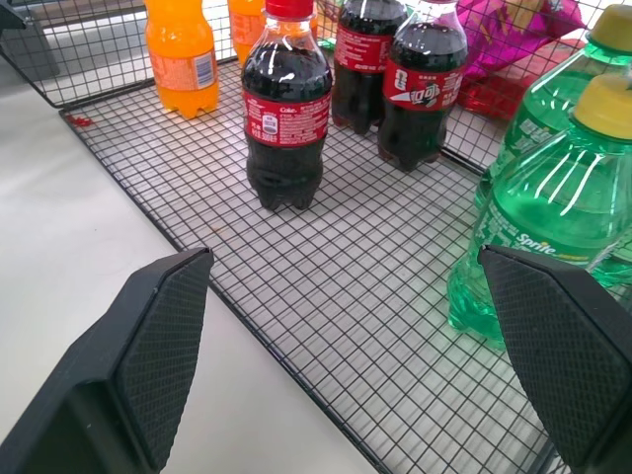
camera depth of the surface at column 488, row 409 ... 221 millimeters
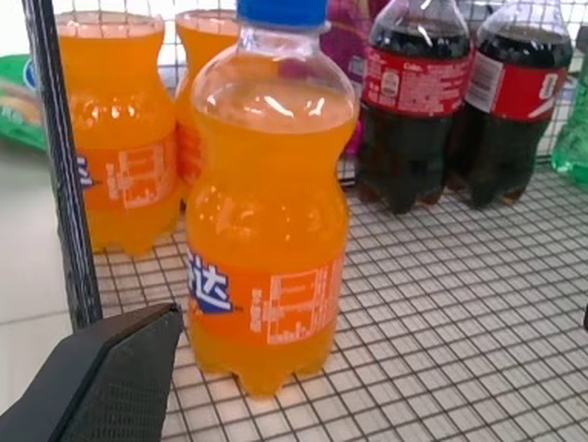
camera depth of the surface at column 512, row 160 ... 379 millimeters
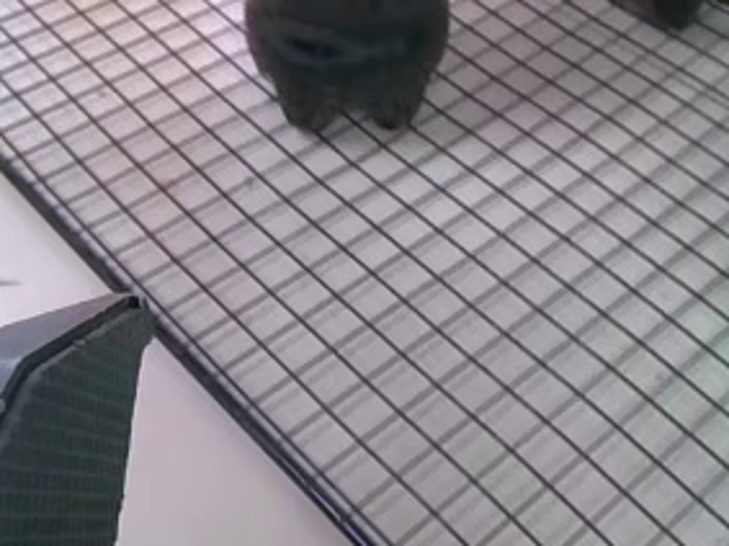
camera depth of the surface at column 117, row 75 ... 332 millimeters
